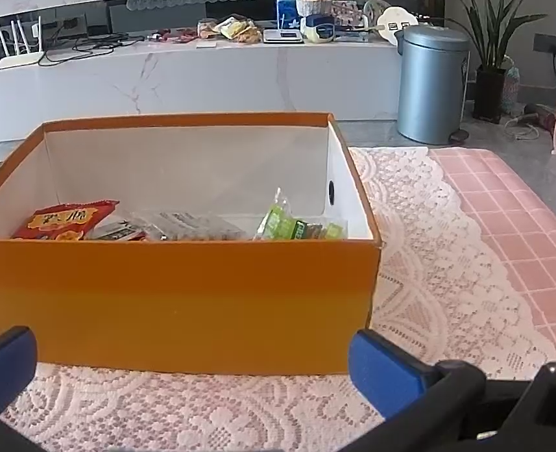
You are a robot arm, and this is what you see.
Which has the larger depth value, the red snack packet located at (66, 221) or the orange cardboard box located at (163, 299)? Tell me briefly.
the red snack packet
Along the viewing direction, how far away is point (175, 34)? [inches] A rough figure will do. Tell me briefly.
About 72 inches from the camera.
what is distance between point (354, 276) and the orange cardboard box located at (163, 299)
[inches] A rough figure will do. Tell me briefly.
About 5 inches, straight-line.
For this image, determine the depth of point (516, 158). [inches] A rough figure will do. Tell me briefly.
64 inches, roughly.
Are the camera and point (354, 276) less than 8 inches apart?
no
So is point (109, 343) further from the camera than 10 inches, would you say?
yes
